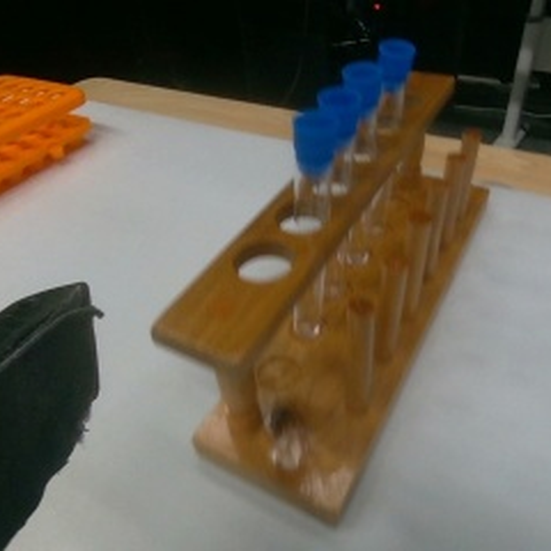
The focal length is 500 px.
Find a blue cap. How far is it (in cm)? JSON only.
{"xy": [315, 122], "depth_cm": 17.5}
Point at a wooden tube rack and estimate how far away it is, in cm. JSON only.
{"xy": [223, 324], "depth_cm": 15.9}
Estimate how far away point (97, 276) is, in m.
0.317
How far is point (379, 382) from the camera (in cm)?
22.1
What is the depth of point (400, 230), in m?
0.302
